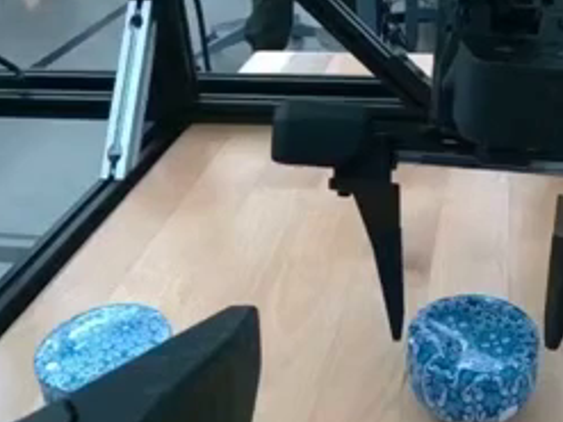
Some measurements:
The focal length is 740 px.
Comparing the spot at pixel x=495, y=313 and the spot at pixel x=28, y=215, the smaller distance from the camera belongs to the spot at pixel x=495, y=313.
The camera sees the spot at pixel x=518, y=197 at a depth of 509 mm.
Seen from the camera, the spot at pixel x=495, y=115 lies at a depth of 256 mm.
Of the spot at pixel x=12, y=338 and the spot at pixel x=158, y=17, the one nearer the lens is the spot at pixel x=12, y=338.
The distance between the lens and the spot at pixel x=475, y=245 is 465 mm.
